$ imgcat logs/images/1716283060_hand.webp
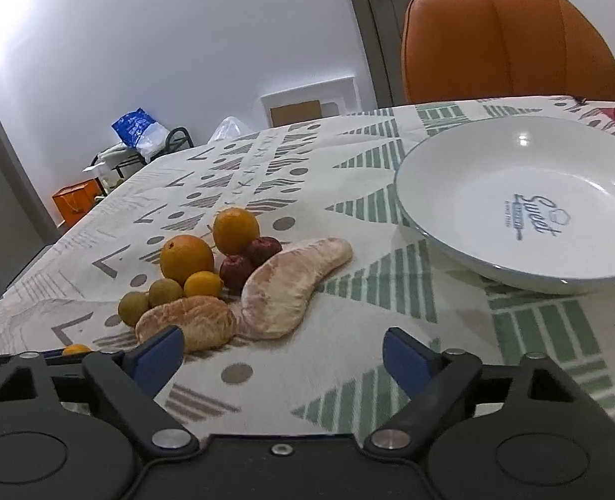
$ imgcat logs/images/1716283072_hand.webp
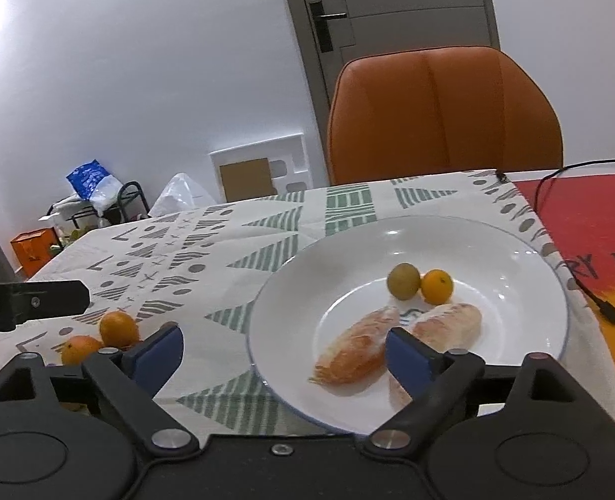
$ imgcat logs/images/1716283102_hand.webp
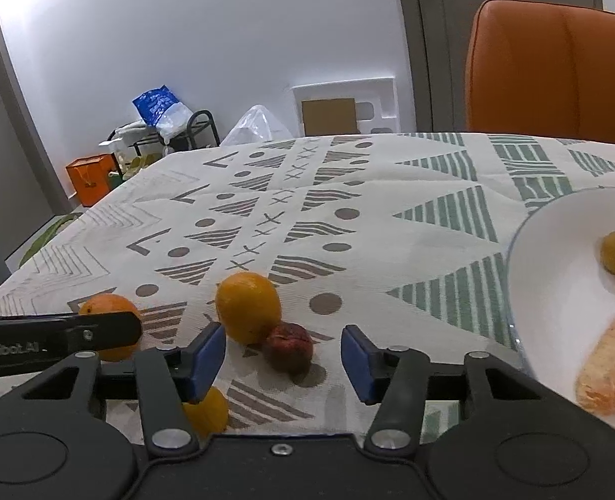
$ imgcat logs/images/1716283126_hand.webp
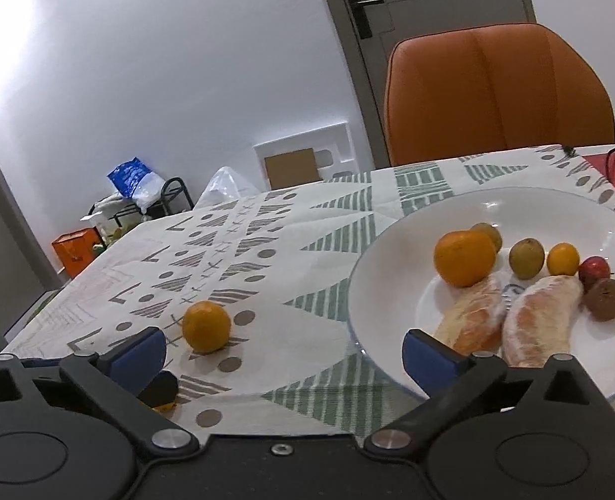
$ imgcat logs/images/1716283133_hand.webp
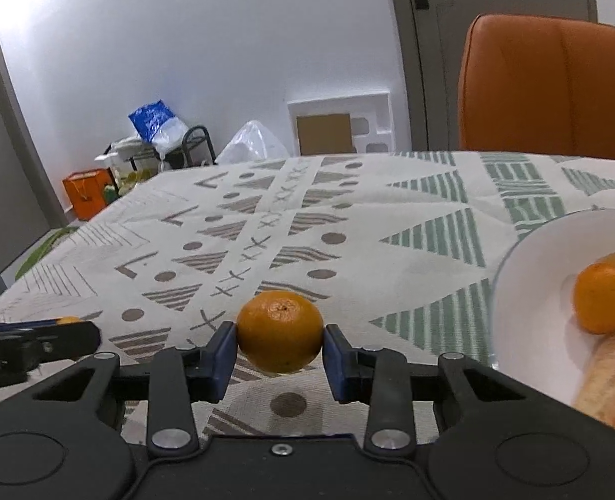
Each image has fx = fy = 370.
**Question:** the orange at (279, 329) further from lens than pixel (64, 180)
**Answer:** no

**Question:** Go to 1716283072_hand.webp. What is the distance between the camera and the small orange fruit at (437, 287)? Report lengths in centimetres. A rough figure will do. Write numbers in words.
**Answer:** twenty-five centimetres

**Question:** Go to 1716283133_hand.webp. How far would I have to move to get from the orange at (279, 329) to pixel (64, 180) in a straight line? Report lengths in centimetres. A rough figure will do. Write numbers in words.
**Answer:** two hundred sixty-nine centimetres

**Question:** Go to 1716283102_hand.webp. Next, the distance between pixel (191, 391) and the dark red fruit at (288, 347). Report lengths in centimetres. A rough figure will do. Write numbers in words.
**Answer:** nine centimetres

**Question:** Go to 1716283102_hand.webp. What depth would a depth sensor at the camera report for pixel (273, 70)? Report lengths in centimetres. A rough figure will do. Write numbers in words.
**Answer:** one hundred fifty-seven centimetres

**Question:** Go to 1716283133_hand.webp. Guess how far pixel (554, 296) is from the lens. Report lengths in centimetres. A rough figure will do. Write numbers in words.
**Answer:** eighteen centimetres

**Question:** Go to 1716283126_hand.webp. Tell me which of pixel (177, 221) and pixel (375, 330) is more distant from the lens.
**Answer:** pixel (177, 221)

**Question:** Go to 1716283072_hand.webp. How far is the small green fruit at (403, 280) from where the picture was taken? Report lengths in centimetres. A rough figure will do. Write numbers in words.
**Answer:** twenty-six centimetres

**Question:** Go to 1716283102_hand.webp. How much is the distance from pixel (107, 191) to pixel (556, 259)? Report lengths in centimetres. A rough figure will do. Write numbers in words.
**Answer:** two hundred forty-five centimetres

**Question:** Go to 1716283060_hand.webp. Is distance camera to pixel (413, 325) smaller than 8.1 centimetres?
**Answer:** no

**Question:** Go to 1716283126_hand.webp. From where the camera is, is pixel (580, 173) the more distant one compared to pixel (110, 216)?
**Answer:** no

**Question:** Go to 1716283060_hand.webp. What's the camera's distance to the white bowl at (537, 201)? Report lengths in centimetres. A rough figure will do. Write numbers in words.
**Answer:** twenty-four centimetres

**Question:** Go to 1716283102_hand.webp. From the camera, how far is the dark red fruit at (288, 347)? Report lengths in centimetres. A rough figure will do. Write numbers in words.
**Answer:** eighteen centimetres

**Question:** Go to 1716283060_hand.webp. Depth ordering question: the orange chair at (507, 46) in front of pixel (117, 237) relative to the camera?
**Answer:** no

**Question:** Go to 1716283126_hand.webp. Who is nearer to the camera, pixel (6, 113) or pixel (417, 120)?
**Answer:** pixel (417, 120)

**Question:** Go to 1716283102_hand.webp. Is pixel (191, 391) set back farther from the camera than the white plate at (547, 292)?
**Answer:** no

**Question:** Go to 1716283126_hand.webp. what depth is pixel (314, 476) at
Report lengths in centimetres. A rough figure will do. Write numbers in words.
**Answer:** five centimetres

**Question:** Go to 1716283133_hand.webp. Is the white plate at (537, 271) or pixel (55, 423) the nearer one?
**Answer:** pixel (55, 423)

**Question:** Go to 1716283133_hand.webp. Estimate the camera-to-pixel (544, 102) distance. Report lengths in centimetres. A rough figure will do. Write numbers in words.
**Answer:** fifty centimetres

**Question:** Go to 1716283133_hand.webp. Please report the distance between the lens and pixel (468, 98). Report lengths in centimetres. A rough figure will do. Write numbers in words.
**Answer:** forty-nine centimetres

